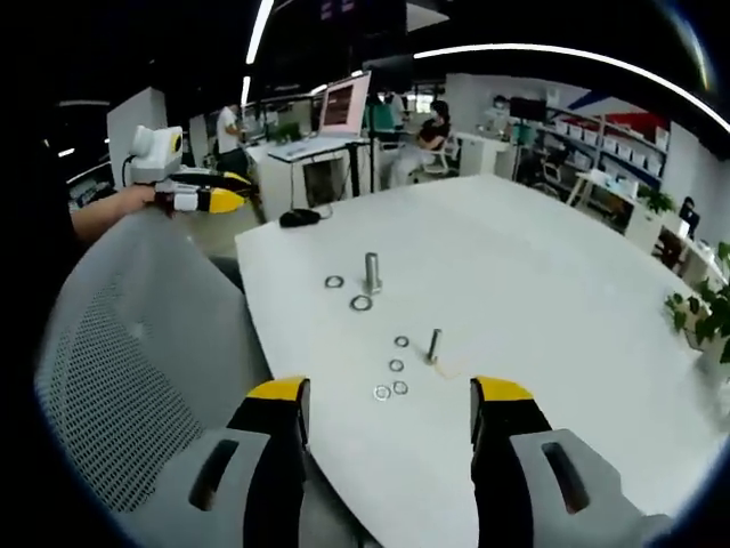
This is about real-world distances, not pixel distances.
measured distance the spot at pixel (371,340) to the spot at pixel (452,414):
14.2 cm
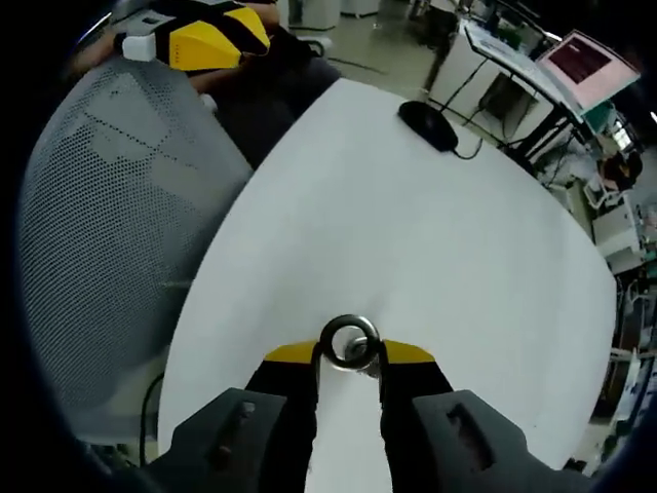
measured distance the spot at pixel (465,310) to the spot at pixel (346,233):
17.1 cm
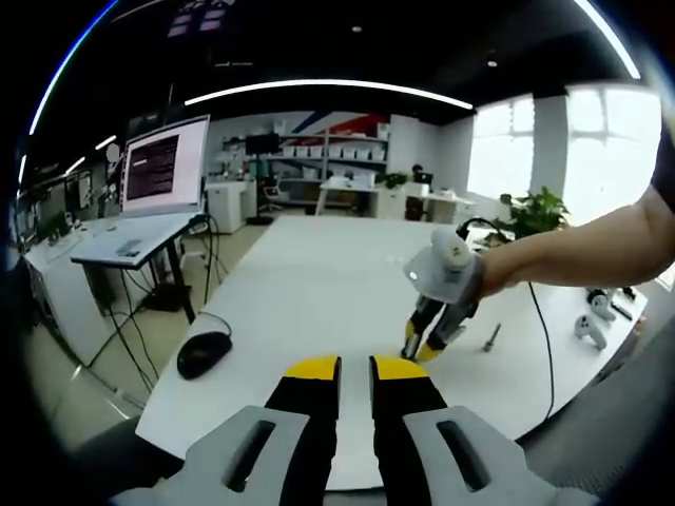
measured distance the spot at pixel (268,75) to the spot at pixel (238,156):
182.0 cm
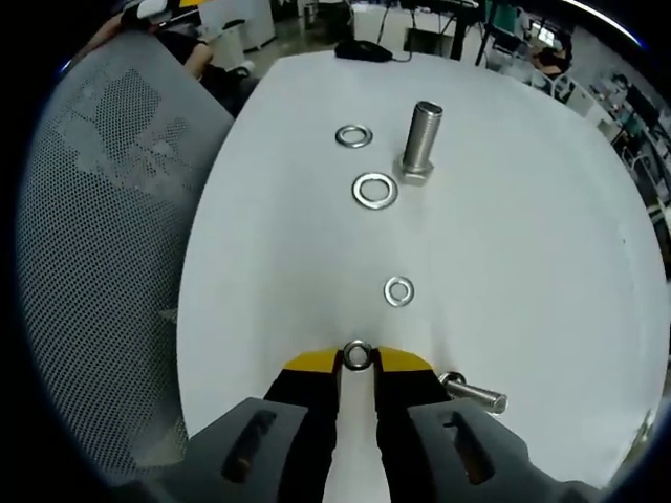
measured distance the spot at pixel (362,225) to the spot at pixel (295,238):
4.9 cm
